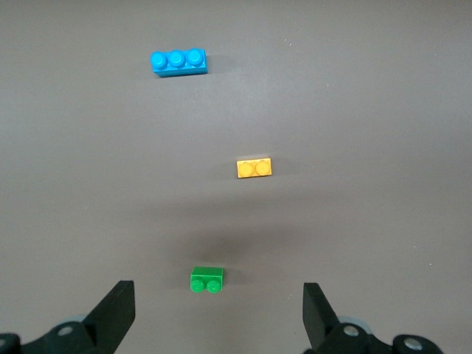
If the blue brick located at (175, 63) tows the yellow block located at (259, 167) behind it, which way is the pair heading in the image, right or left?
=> left
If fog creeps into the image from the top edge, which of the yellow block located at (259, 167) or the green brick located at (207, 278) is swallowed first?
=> the yellow block
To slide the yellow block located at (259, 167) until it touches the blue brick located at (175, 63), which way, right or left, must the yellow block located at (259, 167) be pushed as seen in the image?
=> left
